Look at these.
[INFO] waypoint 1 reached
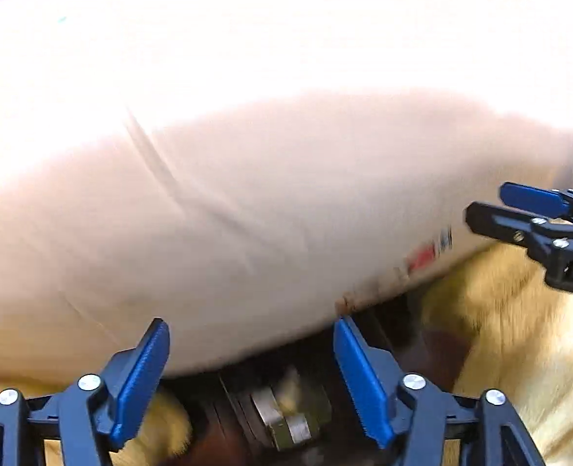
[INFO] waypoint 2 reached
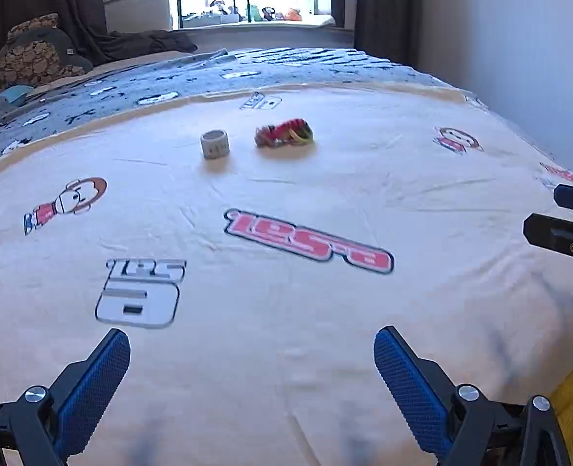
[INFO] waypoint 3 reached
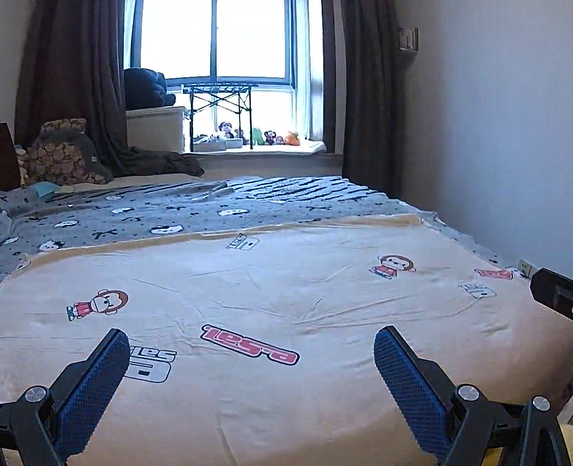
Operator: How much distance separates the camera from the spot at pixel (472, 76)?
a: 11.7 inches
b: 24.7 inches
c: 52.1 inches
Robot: c
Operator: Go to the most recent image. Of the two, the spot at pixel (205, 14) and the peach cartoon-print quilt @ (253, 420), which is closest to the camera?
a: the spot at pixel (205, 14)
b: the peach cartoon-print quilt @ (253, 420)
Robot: b
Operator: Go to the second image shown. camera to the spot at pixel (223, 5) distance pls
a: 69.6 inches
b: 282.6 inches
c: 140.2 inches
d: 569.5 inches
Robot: a
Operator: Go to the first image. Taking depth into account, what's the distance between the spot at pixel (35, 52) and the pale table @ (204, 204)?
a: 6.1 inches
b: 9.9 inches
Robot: a
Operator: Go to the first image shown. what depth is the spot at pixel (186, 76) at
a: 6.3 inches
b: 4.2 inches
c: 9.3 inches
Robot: b
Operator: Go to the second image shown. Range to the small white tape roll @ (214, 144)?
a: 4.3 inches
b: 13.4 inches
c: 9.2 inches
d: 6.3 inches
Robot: b
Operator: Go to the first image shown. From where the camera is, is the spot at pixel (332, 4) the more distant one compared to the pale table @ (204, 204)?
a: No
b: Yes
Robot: b
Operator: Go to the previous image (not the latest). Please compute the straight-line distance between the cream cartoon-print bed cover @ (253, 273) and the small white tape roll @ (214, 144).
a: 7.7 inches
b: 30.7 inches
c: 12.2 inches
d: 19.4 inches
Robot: a
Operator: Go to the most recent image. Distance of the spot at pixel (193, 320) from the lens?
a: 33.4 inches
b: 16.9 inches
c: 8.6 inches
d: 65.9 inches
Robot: b
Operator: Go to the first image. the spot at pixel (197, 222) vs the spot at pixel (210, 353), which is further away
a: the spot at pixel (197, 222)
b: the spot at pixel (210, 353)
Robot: b
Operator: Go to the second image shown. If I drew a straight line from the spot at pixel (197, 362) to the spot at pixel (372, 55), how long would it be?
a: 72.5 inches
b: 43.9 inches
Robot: a
